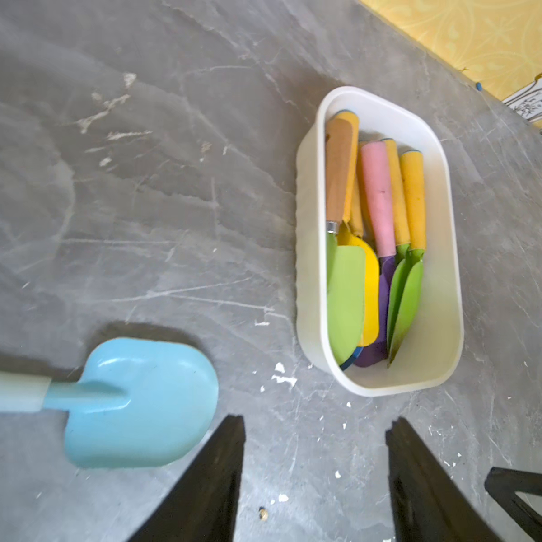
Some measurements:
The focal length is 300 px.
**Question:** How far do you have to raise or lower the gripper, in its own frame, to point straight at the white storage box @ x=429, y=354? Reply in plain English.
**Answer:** In the gripper frame, the vertical correction needed to align with the white storage box @ x=429, y=354 is 12.3 centimetres down.

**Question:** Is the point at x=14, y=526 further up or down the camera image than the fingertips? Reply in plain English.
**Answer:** The point at x=14, y=526 is further down in the camera image.

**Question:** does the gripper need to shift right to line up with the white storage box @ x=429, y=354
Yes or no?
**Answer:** yes

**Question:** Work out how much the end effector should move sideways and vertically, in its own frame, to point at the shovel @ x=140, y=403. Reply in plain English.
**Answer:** In the gripper's frame, pointing the fingers straight at the shovel @ x=140, y=403 calls for a shift of 11.5 centimetres left and 8.5 centimetres down.

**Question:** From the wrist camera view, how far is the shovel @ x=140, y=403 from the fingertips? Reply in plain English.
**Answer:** From the end effector fingertips to the shovel @ x=140, y=403 it is 16.4 centimetres.

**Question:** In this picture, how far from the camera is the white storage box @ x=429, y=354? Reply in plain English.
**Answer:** The range from the camera to the white storage box @ x=429, y=354 is 29.9 centimetres.

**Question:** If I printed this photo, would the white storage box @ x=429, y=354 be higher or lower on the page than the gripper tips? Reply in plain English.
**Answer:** The white storage box @ x=429, y=354 is higher in the photo.

